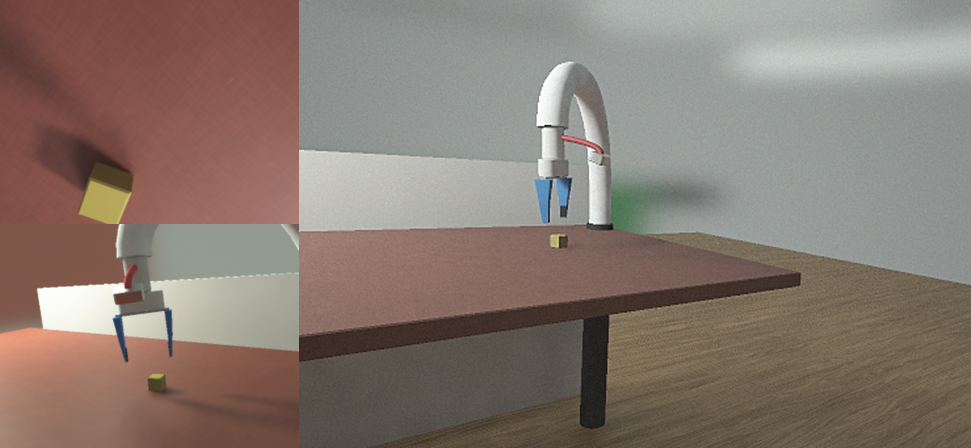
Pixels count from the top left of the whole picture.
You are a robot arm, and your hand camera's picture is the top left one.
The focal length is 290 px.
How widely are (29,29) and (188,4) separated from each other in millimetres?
106

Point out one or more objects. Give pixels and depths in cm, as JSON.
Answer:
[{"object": "block", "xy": [106, 194], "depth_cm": 19.4}]

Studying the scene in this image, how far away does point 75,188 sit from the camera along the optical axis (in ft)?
0.743

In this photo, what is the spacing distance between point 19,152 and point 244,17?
185 mm

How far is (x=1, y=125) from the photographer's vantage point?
215mm

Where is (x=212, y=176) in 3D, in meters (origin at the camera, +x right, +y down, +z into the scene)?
(0.048, 0.050, 0.224)

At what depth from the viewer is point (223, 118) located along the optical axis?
214mm

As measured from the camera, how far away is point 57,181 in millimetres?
225

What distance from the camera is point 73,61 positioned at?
0.205 meters

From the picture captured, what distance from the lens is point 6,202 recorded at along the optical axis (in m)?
0.229

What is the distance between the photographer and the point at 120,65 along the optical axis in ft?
0.674

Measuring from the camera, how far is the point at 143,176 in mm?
224

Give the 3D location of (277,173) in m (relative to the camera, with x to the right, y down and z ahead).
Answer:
(0.096, 0.047, 0.223)
